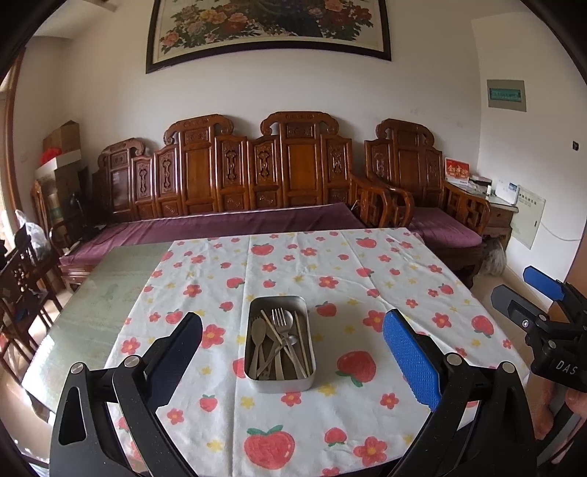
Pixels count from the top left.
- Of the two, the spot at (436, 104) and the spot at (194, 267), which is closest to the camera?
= spot at (194, 267)
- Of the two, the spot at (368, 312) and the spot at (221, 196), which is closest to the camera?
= spot at (368, 312)
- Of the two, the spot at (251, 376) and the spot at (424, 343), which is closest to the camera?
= spot at (424, 343)
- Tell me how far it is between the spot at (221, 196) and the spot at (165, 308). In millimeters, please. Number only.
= 1059
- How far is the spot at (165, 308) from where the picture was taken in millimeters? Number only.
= 526
